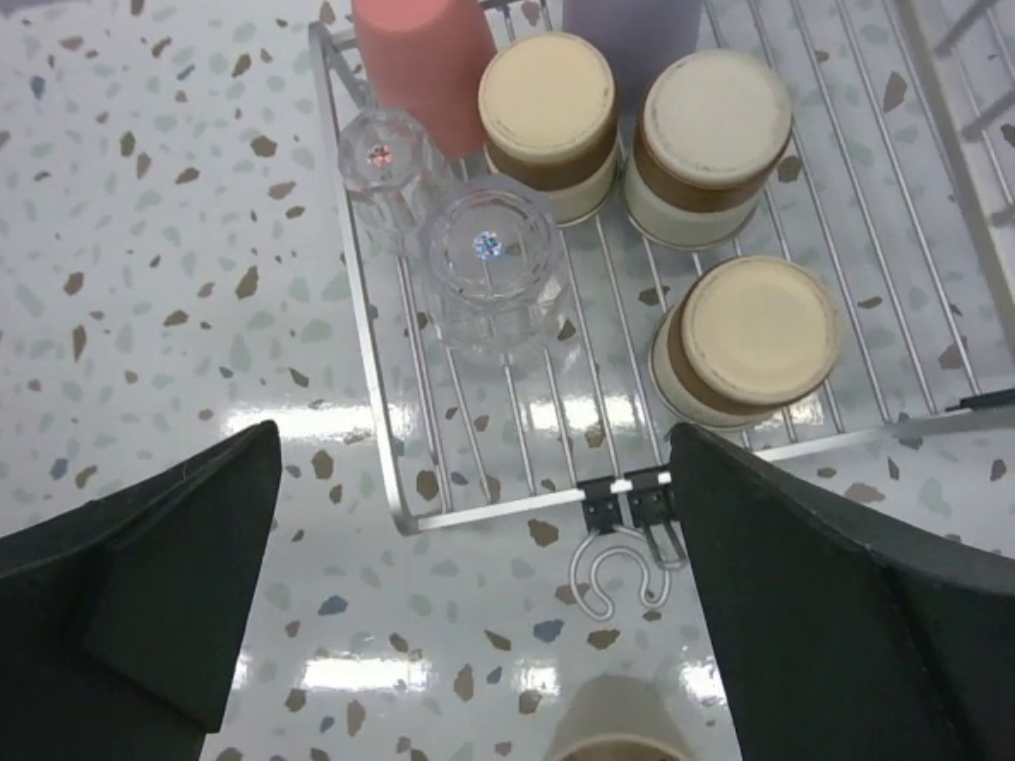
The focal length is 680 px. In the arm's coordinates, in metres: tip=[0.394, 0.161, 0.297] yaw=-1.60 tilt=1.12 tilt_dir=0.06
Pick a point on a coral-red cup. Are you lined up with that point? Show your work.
Coral-red cup: at (422, 31)
Going straight down, the gripper lands at: (557, 488)
Gap right in the image ≈ -0.048 m
Gap up in the image ≈ 0.204 m
Image right, in the arm's axes = (cos(yaw), sin(yaw)) = (cos(-1.60), sin(-1.60)) = (-0.029, -1.000)
Image up, in the arm's axes = (-sin(yaw), cos(yaw)) = (1.000, -0.029)
Move = gap right * image right + gap up * image up = -0.048 * (-0.029, -1.000) + 0.204 * (1.000, -0.029) = (0.205, 0.042) m
Goal = tip + move = (0.394, 0.161) + (0.205, 0.042) = (0.599, 0.203) m
Length of the move = sqrt(0.205^2 + 0.042^2) = 0.209 m
Lined up (within 0.02 m)? 0.209 >= 0.02, so no
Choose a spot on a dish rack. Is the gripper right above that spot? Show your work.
Dish rack: at (887, 199)
Going straight down, the gripper lands at: (557, 488)
Gap right in the image ≈ 0.200 m
Gap up in the image ≈ 0.173 m
Image right, in the arm's axes = (cos(yaw), sin(yaw)) = (cos(-1.60), sin(-1.60)) = (-0.029, -1.000)
Image up, in the arm's axes = (-sin(yaw), cos(yaw)) = (1.000, -0.029)
Move = gap right * image right + gap up * image up = 0.200 * (-0.029, -1.000) + 0.173 * (1.000, -0.029) = (0.167, -0.205) m
Goal = tip + move = (0.394, 0.161) + (0.167, -0.205) = (0.561, -0.044) m
Length of the move = sqrt(0.167^2 + (-0.205)^2) = 0.264 m
Lined up (within 0.02 m)? 0.264 >= 0.02, so no
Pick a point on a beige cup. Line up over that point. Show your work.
Beige cup: at (616, 719)
Going straight down, the gripper lands at: (557, 488)
Gap right in the image ≈ 0.025 m
Gap up in the image ≈ -0.100 m
Image right, in the arm's axes = (cos(yaw), sin(yaw)) = (cos(-1.60), sin(-1.60)) = (-0.029, -1.000)
Image up, in the arm's axes = (-sin(yaw), cos(yaw)) = (1.000, -0.029)
Move = gap right * image right + gap up * image up = 0.025 * (-0.029, -1.000) + (-0.100) * (1.000, -0.029) = (-0.101, -0.022) m
Goal = tip + move = (0.394, 0.161) + (-0.101, -0.022) = (0.293, 0.139) m
Length of the move = sqrt((-0.101)^2 + (-0.022)^2) = 0.103 m
Lined up before moving (within 0.02 m)? 0.103 >= 0.02, so no
